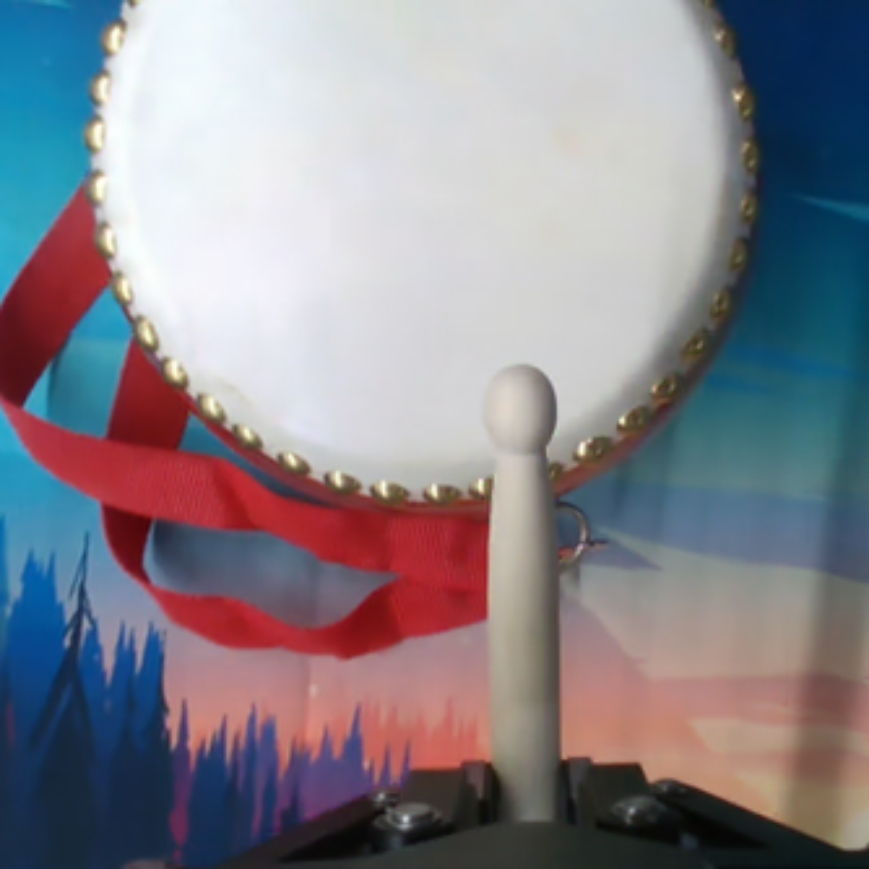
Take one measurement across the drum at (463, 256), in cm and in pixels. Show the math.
Real size ~ 16.0 cm
Opposite edges: (105, 256), (748, 256)
Apparent size = 748 - 105 = 643 px
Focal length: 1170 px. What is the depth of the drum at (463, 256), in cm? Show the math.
Depth = focal length * real size / apparent size = 1170 * 16.0 / 643 = 29.1 cm
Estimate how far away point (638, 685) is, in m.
0.41
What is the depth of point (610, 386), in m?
0.29
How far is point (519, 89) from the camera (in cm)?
28.5
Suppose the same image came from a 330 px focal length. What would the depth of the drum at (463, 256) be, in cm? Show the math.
Depth = focal length * real size / apparent size = 330 * 16.0 / 643 = 8.2 cm
